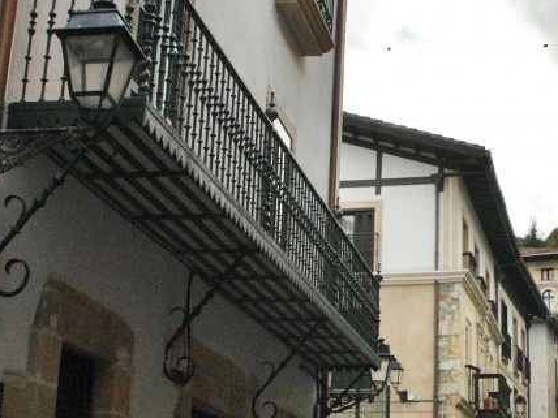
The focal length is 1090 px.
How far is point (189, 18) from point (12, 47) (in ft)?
4.83

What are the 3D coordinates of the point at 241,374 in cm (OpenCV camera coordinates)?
(-35, 158, 1056)

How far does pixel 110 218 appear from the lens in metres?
7.80

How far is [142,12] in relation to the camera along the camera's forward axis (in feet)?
22.2

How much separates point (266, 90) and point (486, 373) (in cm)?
1724

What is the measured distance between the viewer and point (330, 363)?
12.7 metres

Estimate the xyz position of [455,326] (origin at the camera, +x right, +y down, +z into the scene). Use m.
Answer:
(3.90, 2.60, 23.91)

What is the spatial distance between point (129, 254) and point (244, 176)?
1.10 metres

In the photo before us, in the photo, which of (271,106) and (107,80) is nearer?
(107,80)

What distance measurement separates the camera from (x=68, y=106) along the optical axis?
6197mm

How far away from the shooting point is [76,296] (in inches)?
286

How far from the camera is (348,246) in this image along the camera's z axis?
39.3ft

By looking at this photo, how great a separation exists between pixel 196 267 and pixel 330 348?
3469 millimetres

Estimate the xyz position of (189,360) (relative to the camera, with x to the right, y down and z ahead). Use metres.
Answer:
(-0.70, 1.21, 8.88)

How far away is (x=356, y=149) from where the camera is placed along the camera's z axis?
83.5 feet

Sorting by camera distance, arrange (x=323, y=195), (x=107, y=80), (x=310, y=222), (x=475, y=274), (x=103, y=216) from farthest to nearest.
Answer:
(x=475, y=274) → (x=323, y=195) → (x=310, y=222) → (x=103, y=216) → (x=107, y=80)

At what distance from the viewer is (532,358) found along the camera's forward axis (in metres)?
46.0

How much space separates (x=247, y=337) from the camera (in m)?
10.8

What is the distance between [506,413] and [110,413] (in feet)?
74.4

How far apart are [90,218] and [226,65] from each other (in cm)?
152

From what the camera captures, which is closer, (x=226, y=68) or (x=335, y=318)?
(x=226, y=68)

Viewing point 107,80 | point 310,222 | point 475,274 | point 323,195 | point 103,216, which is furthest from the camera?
point 475,274
